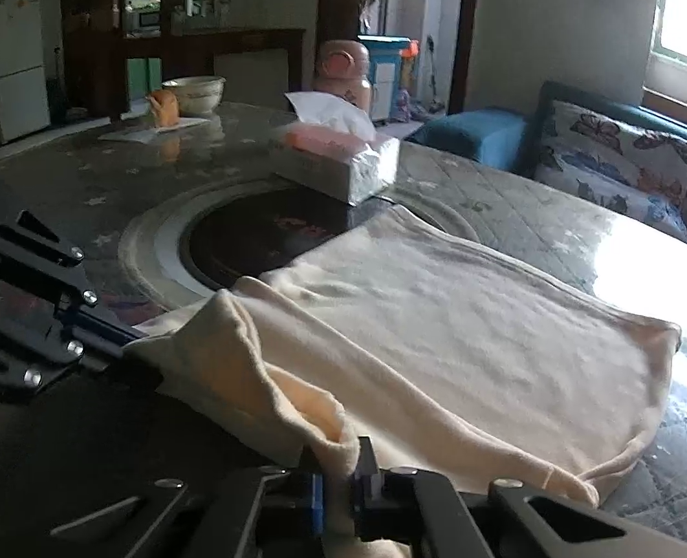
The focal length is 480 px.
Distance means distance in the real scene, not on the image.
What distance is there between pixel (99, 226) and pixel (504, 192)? 45.0 cm
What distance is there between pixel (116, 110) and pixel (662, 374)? 436.6 cm
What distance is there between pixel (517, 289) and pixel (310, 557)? 27.1 cm
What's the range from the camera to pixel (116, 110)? 370.2 cm
